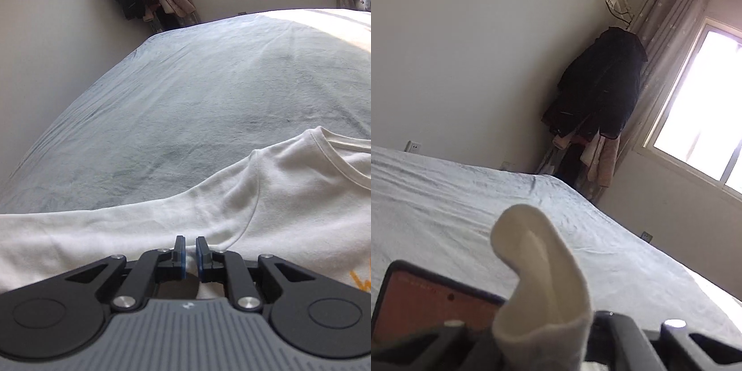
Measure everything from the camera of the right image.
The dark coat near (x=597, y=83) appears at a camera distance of two hundred thirty-five centimetres.
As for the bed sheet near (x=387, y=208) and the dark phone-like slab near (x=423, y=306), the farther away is the bed sheet.
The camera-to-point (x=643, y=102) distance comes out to two hundred fifty-eight centimetres.
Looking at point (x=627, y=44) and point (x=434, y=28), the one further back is point (x=627, y=44).
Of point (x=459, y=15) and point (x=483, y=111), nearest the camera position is point (x=459, y=15).
